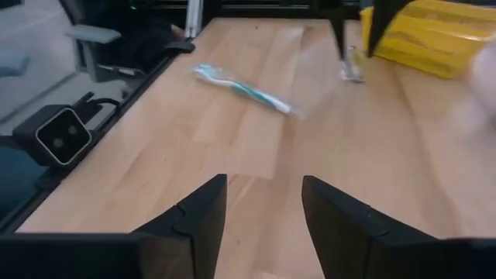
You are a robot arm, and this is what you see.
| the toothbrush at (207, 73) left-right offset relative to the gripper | Left: 64 mm. |
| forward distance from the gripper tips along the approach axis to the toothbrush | 261 mm. |
